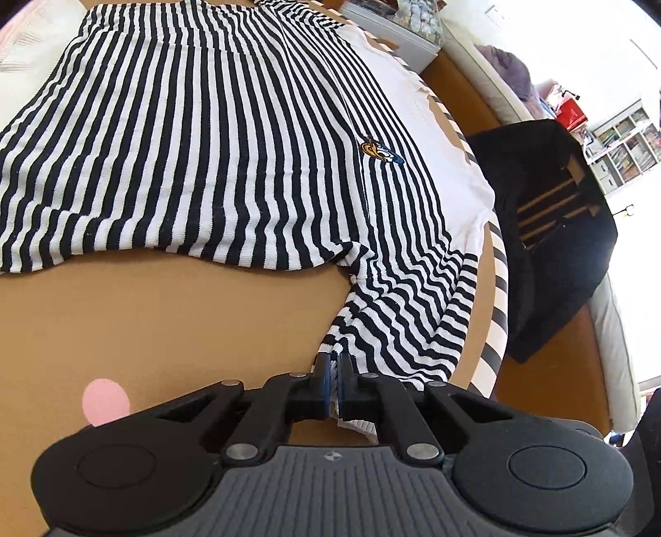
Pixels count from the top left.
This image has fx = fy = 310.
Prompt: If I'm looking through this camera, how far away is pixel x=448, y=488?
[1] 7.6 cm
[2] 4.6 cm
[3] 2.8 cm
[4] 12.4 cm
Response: 2

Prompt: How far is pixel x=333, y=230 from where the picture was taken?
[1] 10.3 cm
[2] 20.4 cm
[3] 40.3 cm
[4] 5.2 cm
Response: 2

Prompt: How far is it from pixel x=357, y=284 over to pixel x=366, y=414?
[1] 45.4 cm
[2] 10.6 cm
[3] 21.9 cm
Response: 2

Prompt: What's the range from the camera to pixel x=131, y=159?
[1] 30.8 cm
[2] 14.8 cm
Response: 2

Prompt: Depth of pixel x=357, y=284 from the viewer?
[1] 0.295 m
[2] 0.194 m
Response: 2

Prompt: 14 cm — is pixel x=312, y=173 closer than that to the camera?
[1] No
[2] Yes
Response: 1

